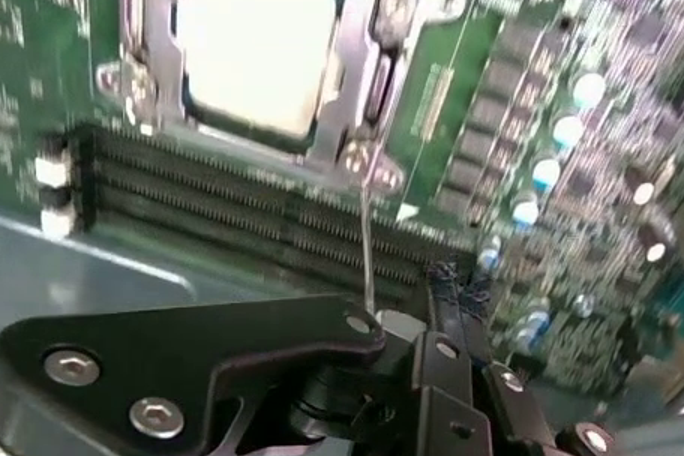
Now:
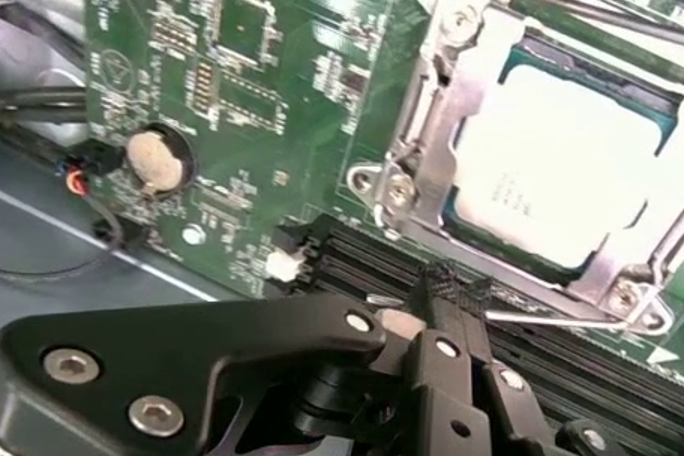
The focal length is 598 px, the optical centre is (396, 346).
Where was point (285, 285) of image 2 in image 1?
[59, 191]
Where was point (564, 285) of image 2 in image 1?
[304, 156]
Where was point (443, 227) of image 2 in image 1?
[187, 116]
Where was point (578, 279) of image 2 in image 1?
[311, 148]
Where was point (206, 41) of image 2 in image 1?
out of view
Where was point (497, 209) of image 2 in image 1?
[225, 90]
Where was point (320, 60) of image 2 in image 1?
out of view
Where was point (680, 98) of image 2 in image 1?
out of view
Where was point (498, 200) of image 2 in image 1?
[224, 81]
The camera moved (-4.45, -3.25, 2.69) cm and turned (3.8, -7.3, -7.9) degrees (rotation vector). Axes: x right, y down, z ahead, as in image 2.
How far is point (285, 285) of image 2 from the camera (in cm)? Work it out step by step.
In image 1: (59, 191)
Lens distortion: small
Without the rotation = (59, 191) rotated by (-3.8, 7.3, 7.9) degrees = (177, 204)
Disparity in x = 177 − 285 = -108 px
Pixels from centre = 177 − 396 = -219 px
Depth = (focal length × move right − pixels from centre × move ahead) ÷ disparity = (598 × (-4.45) − (-219) × 2.69) ÷ (-108) = (-2661.1 − (-589.11)) ÷ (-108) = -2071.99 ÷ (-108) = 19.2 cm
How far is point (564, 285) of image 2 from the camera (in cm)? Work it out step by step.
In image 1: (304, 156)
Lens distortion: small
Without the rotation = (304, 156) rotated by (-3.8, 7.3, 7.9) degrees = (405, 195)
Disparity in x = 405 − 564 = -159 px
Pixels from centre = 405 − 396 = 9 px
Depth = (focal length × move right − pixels from centre × move ahead) ÷ disparity = (598 × (-4.45) − 9 × 2.69) ÷ (-159) = (-2661.1 − 24.21) ÷ (-159) = -2685.31 ÷ (-159) = 16.9 cm
